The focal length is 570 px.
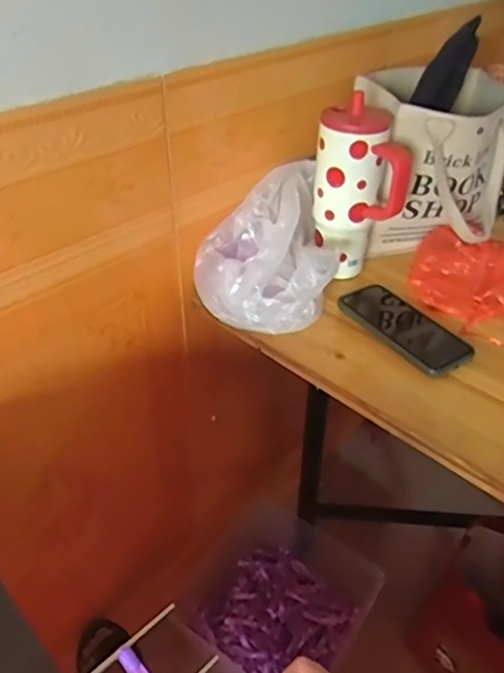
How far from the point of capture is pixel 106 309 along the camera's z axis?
0.69 meters

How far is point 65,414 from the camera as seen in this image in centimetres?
71.8

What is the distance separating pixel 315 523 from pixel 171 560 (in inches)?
11.71

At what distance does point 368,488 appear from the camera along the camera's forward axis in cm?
145.0

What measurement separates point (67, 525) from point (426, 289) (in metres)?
0.60

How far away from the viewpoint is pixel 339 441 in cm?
143.9

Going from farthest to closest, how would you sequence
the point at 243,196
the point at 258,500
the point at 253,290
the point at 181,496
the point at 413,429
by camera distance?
the point at 258,500, the point at 181,496, the point at 243,196, the point at 253,290, the point at 413,429

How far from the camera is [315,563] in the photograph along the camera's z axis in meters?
1.20

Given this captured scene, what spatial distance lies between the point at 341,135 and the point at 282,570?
91.4cm

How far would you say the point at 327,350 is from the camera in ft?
2.21

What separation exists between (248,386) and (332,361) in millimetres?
309

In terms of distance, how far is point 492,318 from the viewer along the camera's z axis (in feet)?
2.33

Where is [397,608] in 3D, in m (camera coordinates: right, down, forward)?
(0.268, 0.499, 1.071)

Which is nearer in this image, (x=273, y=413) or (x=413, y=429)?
(x=413, y=429)

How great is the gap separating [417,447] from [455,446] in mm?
36

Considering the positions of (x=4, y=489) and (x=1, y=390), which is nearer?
(x=1, y=390)

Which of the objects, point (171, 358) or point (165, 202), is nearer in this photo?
point (165, 202)

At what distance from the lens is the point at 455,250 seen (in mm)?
775

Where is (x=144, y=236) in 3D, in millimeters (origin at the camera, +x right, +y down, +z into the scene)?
(-130, -122, 687)

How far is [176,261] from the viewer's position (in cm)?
73.9

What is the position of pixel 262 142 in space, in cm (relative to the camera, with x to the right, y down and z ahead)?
(1.5, -26.9, 77.8)

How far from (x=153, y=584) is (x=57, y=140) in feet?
2.60

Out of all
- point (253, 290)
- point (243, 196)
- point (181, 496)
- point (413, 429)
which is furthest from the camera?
point (181, 496)
